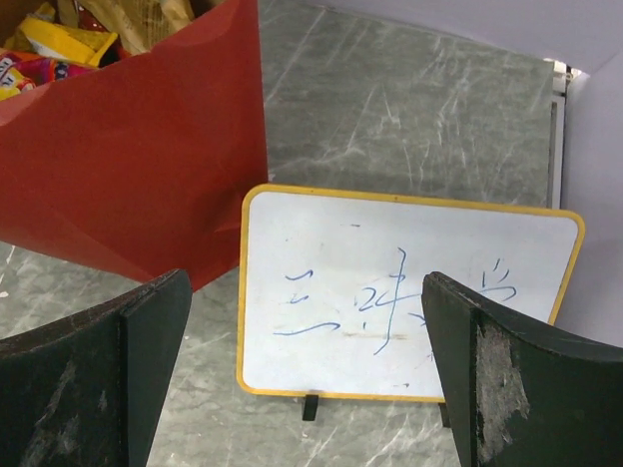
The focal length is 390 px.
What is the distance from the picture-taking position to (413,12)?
1.691 ft

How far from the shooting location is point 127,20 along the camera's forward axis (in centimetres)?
34.3

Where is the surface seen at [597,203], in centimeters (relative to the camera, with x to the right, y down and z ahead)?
(34.6, -3.7, 46.2)

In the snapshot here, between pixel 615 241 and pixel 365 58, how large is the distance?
0.37m

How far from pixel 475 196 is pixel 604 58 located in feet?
0.85

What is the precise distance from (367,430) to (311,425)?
0.198ft

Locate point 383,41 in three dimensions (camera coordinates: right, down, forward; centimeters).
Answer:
(9.7, -25.8, 52.0)

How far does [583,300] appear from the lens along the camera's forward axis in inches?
17.76

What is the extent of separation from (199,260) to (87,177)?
0.530ft

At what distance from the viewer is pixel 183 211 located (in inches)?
13.02

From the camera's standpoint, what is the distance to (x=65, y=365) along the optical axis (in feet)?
0.26

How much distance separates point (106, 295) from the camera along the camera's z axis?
430 millimetres

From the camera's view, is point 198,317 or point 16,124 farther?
point 198,317

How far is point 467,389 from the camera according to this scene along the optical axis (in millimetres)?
103

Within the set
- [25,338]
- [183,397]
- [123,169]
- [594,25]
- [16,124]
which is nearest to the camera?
[25,338]

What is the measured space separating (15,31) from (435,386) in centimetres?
53.6

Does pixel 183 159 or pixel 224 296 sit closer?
pixel 183 159

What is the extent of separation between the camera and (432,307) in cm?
13.5

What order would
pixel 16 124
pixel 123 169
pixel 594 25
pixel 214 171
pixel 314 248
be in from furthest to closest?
pixel 594 25
pixel 314 248
pixel 214 171
pixel 123 169
pixel 16 124

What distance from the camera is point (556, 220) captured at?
333 mm

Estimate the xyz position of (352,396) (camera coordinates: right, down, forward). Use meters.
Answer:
(0.042, 0.163, 0.392)

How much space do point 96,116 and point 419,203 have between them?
0.24 m
